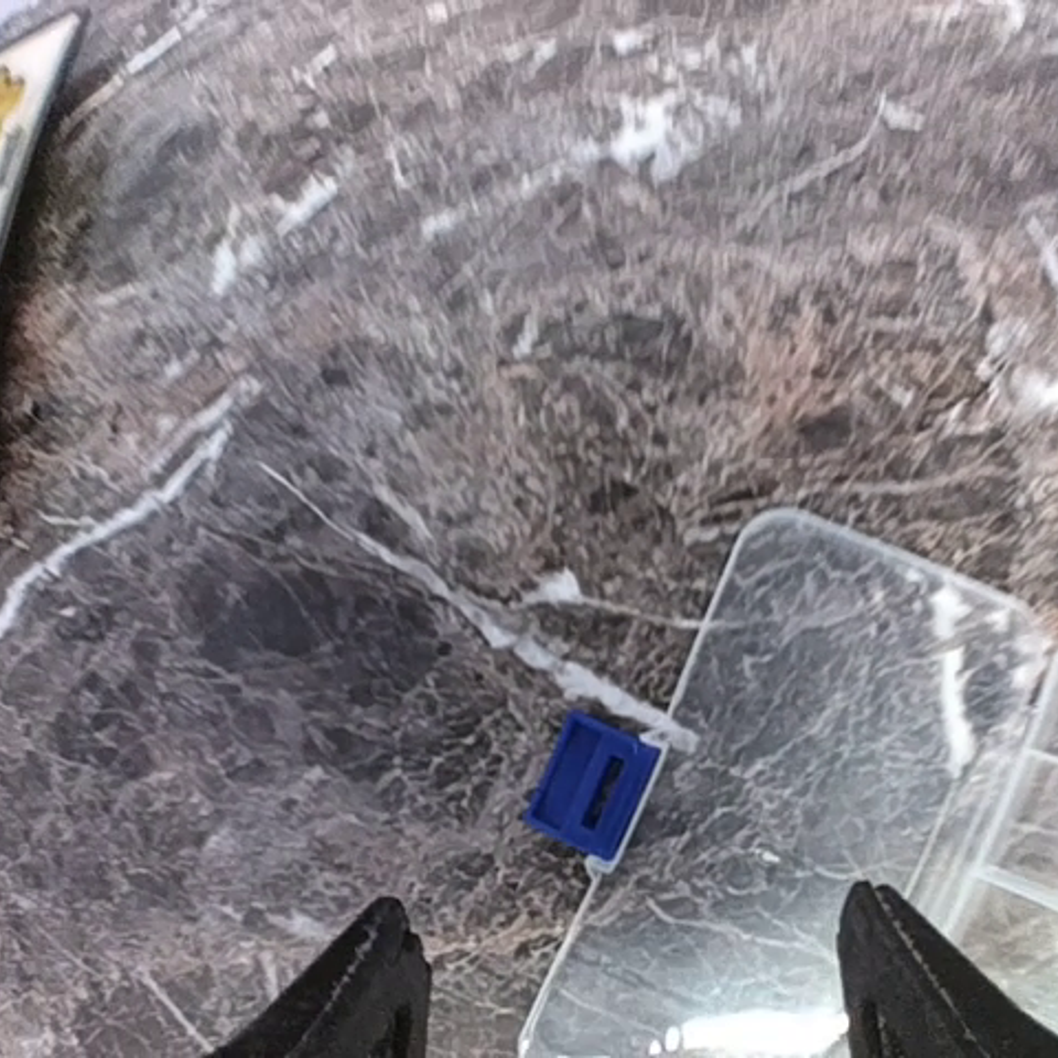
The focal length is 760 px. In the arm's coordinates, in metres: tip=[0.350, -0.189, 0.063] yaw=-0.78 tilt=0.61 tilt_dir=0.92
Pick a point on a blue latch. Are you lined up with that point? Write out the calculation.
Blue latch: at (600, 770)
Going straight down, the gripper lands at: (657, 850)
Error right in the image ≈ -0.011 m
Error up in the image ≈ 0.016 m
Image right, in the arm's axes = (cos(yaw), sin(yaw)) = (cos(-0.78), sin(-0.78)) = (0.711, -0.703)
Image up, in the arm's axes = (-sin(yaw), cos(yaw)) = (0.703, 0.711)
Move = error right * image right + error up * image up = -0.011 * (0.711, -0.703) + 0.016 * (0.703, 0.711) = (0.003, 0.019) m
Goal = tip + move = (0.350, -0.189) + (0.003, 0.019) = (0.353, -0.170) m
Distance to move = sqrt(0.003^2 + 0.019^2) = 0.019 m
Lined up (within 0.02 m)? 0.019 < 0.02, so yes
